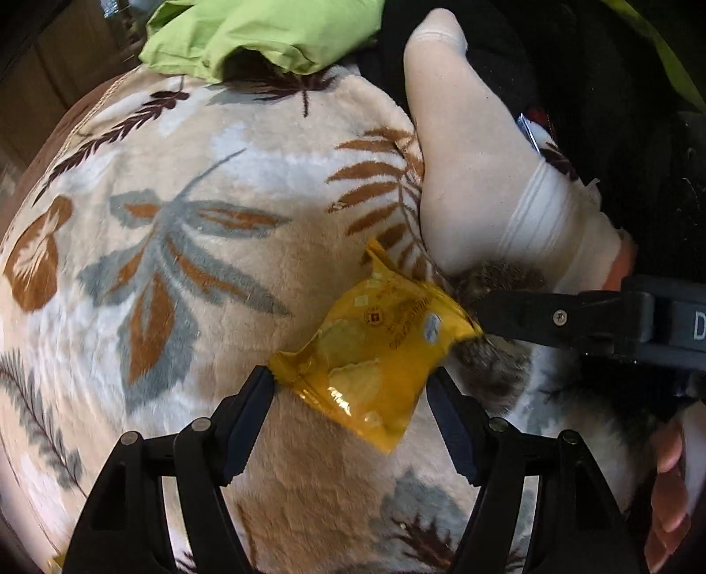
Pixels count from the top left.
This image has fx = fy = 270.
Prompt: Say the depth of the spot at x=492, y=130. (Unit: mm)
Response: Roughly 121 mm

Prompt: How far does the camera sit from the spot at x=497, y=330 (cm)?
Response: Roughly 9 cm

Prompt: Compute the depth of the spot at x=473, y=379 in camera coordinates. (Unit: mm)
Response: Roughly 114 mm

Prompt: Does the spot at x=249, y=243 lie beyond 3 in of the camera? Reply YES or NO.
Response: YES

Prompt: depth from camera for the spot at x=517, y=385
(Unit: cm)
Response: Roughly 11 cm

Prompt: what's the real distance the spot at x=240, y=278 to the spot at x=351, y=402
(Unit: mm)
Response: Roughly 82 mm

